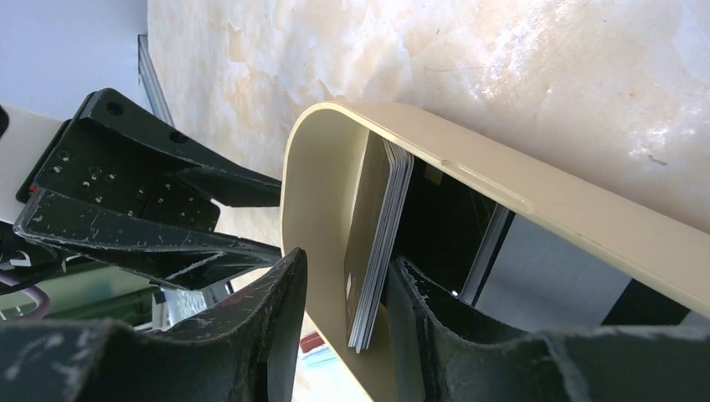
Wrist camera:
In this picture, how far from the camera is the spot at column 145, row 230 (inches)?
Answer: Approximately 7.1 in
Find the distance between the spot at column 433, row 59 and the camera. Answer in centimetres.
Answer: Approximately 14.2 cm
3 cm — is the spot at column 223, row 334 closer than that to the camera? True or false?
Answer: False
